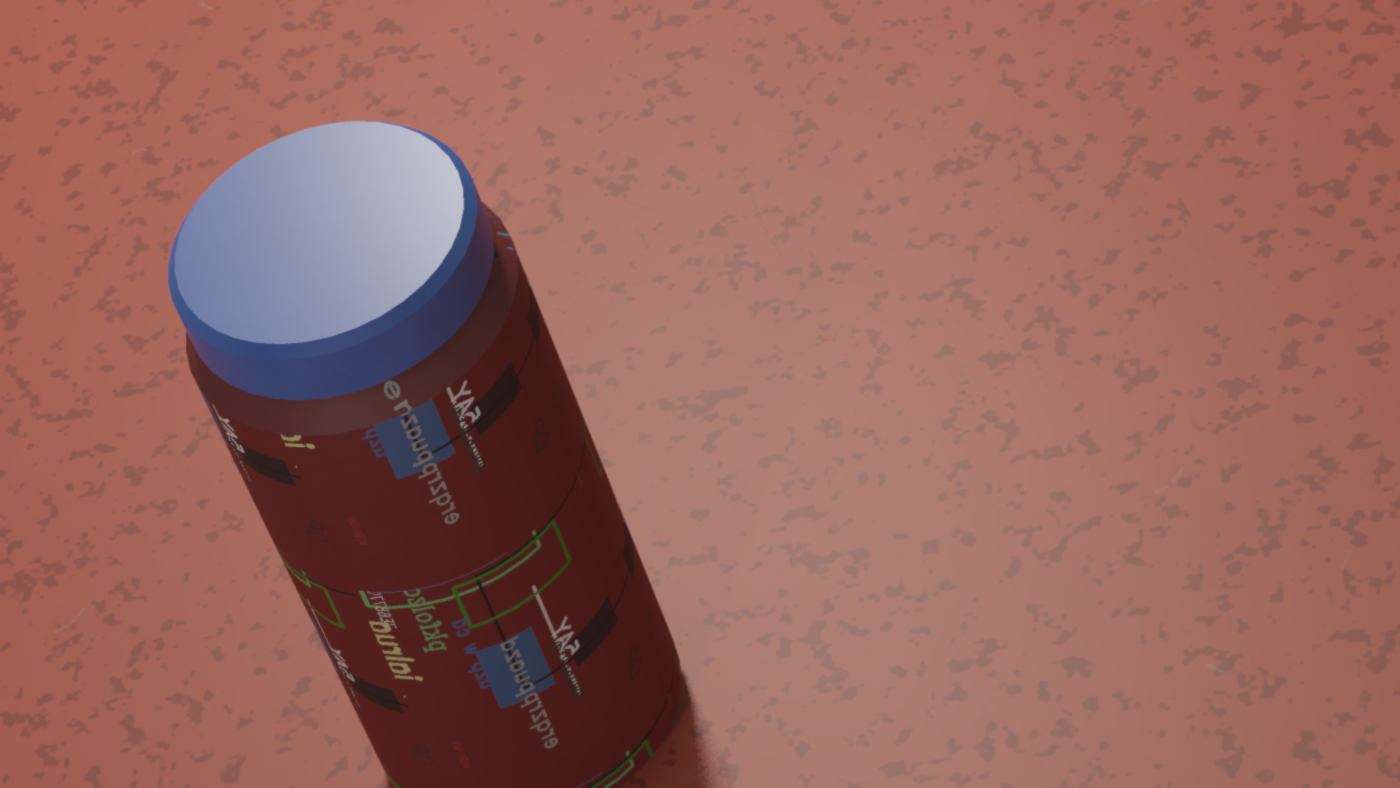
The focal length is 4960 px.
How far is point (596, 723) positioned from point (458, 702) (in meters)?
0.031

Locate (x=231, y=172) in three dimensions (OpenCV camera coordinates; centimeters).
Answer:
(-8.7, -4.1, 91.8)

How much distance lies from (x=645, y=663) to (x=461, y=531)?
0.235 ft

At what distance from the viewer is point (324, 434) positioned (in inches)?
35.25

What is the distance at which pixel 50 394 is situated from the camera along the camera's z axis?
110.6 centimetres

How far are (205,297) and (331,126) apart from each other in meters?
0.044

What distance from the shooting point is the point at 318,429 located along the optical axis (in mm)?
896

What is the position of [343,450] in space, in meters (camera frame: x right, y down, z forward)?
(-0.065, 0.010, 0.898)

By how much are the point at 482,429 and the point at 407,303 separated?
0.034 meters

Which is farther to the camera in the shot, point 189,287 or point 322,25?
point 322,25

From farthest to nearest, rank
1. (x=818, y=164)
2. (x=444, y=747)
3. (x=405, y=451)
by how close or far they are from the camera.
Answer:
(x=818, y=164) → (x=444, y=747) → (x=405, y=451)

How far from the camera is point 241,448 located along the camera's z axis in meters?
0.913

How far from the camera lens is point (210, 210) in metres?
0.913

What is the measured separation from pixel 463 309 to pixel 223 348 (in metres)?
0.044

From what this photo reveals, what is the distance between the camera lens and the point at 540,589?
0.938m

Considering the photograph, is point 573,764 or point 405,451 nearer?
point 405,451

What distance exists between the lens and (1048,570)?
1.000m

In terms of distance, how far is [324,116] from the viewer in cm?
114.5

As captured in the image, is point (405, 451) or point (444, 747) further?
point (444, 747)

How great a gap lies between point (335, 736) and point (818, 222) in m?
0.161

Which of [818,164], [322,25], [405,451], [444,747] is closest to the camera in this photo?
[405,451]

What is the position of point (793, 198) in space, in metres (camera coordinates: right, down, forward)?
(0.021, -0.043, 1.089)

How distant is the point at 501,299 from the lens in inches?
35.63
